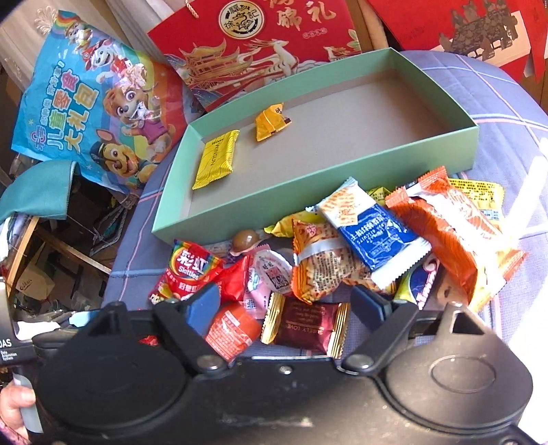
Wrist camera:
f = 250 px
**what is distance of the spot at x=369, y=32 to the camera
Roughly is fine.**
~0.39 metres

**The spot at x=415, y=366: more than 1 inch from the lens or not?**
yes

